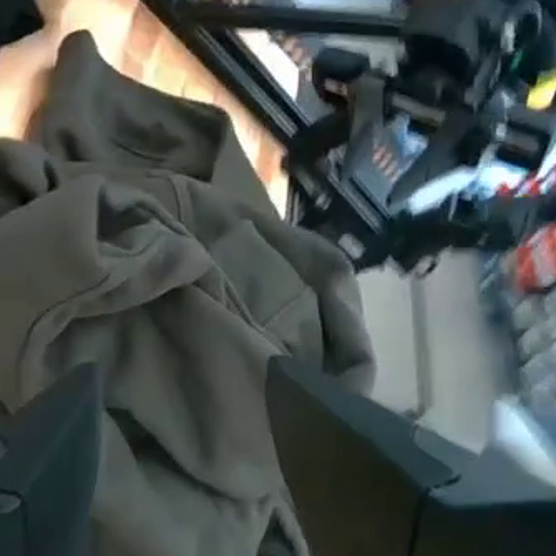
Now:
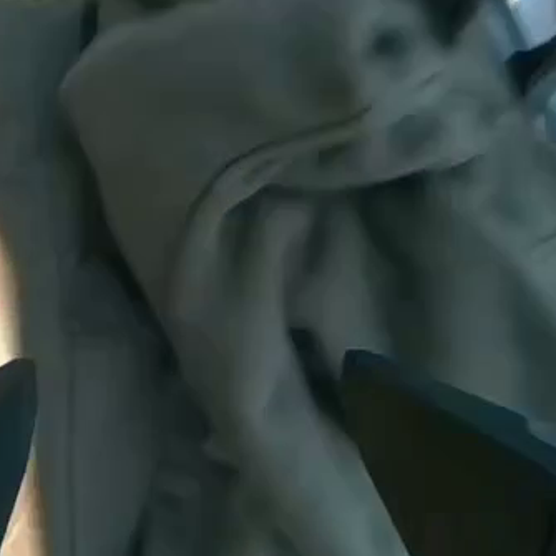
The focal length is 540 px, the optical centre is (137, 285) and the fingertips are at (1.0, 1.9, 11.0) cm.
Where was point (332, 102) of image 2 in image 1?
[83, 276]
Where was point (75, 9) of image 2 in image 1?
out of view
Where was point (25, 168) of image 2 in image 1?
out of view
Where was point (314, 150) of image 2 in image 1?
[93, 297]
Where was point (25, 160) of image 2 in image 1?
out of view
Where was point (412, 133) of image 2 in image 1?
[157, 269]
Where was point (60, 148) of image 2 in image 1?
out of view
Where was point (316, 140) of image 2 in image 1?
[89, 293]
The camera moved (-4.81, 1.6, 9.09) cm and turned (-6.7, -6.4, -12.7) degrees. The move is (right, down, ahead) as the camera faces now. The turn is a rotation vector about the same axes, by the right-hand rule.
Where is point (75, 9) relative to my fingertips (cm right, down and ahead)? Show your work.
Same point in image 1: out of view, so can't triangulate
Depth by eye ≈ 23.4 cm
Right of the camera = (x - centre x) · depth / focal length = (75 - 137) · 23.4 / 540 = -2.7 cm
Down from the camera = (y - centre y) · depth / focal length = (9 - 285) · 23.4 / 540 = -12.0 cm
Offset = (right, down, depth) - fingertips = (-2.7, -12.0, 23.4) - (1.0, 1.9, 11.0) = (-3.7, -13.9, 12.4) cm
Between the fingers? no
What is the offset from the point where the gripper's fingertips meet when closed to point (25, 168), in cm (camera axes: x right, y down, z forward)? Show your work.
Same point in image 1: out of view, so can't triangulate
Depth by eye ≈ 22.8 cm
Right of the camera = (x - centre x) · depth / focal length = (25 - 137) · 22.8 / 540 = -4.7 cm
Down from the camera = (y - centre y) · depth / focal length = (168 - 285) · 22.8 / 540 = -4.9 cm
Offset = (right, down, depth) - fingertips = (-4.7, -4.9, 22.8) - (1.0, 1.9, 11.0) = (-5.7, -6.8, 11.8) cm
Between the fingers? no
